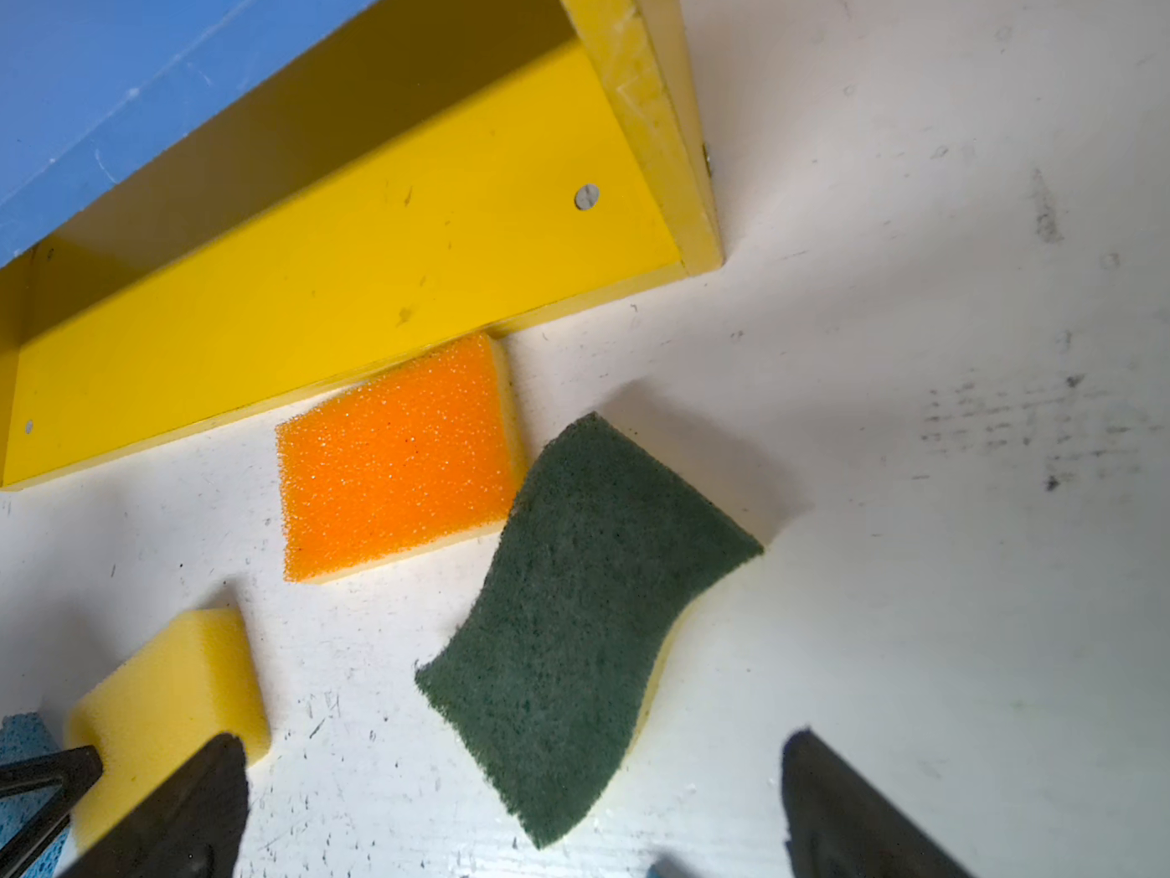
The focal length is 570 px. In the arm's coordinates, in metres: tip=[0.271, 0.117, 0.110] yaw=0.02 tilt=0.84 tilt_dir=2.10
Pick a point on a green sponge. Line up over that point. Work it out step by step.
Green sponge: at (615, 539)
Going straight down, the gripper lands at: (646, 693)
Gap right in the image: about -0.007 m
Gap up in the image: about 0.041 m
Image right, in the arm's axes = (cos(yaw), sin(yaw)) = (cos(0.02), sin(0.02)) = (1.000, 0.020)
Image up, in the arm's axes = (-sin(yaw), cos(yaw)) = (-0.020, 1.000)
Move = gap right * image right + gap up * image up = -0.007 * (1.000, 0.020) + 0.041 * (-0.020, 1.000) = (-0.008, 0.041) m
New position = tip + move = (0.271, 0.117) + (-0.008, 0.041) = (0.263, 0.158) m
Distance to move = sqrt((-0.008)^2 + 0.041^2) = 0.042 m
Lined up already (within 0.02 m)? 0.042 >= 0.02, so no
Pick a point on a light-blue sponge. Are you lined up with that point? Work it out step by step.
Light-blue sponge: at (23, 741)
Going straight down, the gripper lands at: (646, 693)
Gap right in the image: about -0.378 m
Gap up in the image: about -0.057 m
Image right, in the arm's axes = (cos(yaw), sin(yaw)) = (cos(0.02), sin(0.02)) = (1.000, 0.020)
Image up, in the arm's axes = (-sin(yaw), cos(yaw)) = (-0.020, 1.000)
Move = gap right * image right + gap up * image up = -0.378 * (1.000, 0.020) + (-0.057) * (-0.020, 1.000) = (-0.377, -0.065) m
New position = tip + move = (0.271, 0.117) + (-0.377, -0.065) = (-0.106, 0.052) m
Distance to move = sqrt((-0.377)^2 + (-0.065)^2) = 0.383 m
Lined up (within 0.02 m)? 0.383 >= 0.02, so no
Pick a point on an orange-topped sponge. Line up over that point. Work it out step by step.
Orange-topped sponge: at (403, 458)
Going straight down, the gripper lands at: (646, 693)
Gap right in the image: about -0.096 m
Gap up in the image: about 0.074 m
Image right, in the arm's axes = (cos(yaw), sin(yaw)) = (cos(0.02), sin(0.02)) = (1.000, 0.020)
Image up, in the arm's axes = (-sin(yaw), cos(yaw)) = (-0.020, 1.000)
Move = gap right * image right + gap up * image up = -0.096 * (1.000, 0.020) + 0.074 * (-0.020, 1.000) = (-0.097, 0.072) m
New position = tip + move = (0.271, 0.117) + (-0.097, 0.072) = (0.174, 0.189) m
Distance to move = sqrt((-0.097)^2 + 0.072^2) = 0.121 m
Lined up already (within 0.02 m)? 0.121 >= 0.02, so no
